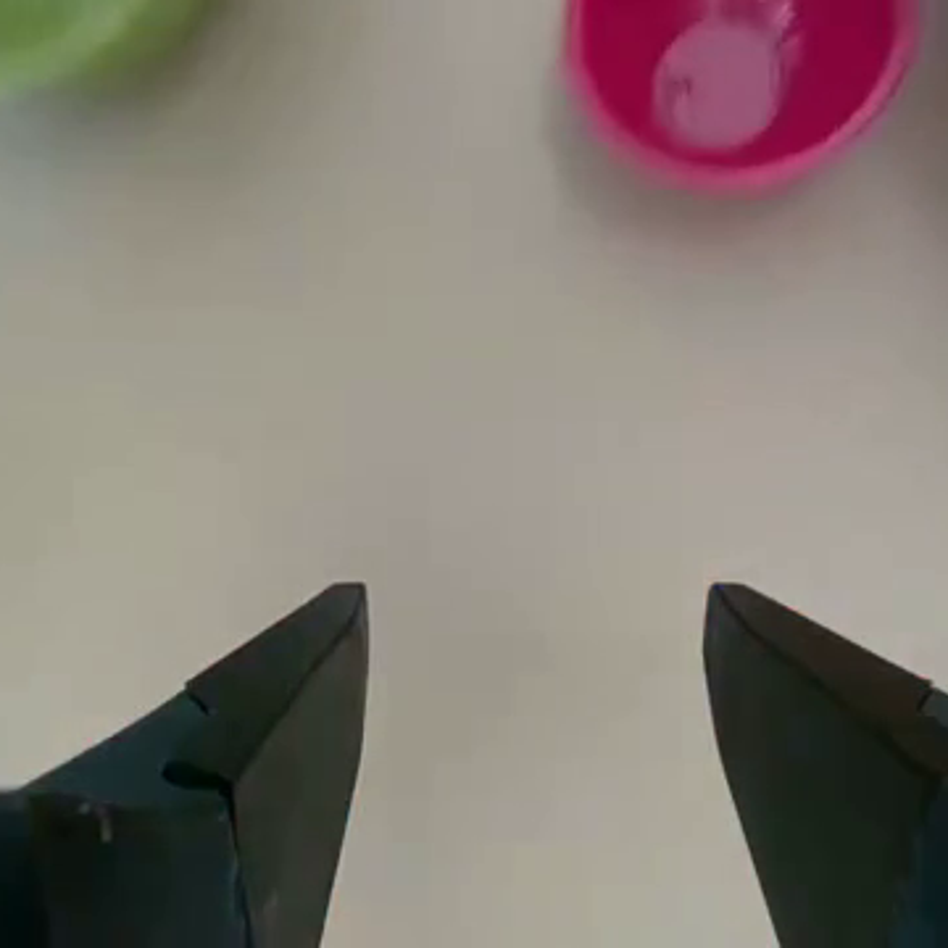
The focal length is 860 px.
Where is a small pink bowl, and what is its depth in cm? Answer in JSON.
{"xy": [730, 90], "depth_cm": 35.5}
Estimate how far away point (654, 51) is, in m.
0.360
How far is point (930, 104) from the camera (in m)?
0.354
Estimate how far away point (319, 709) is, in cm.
8.0
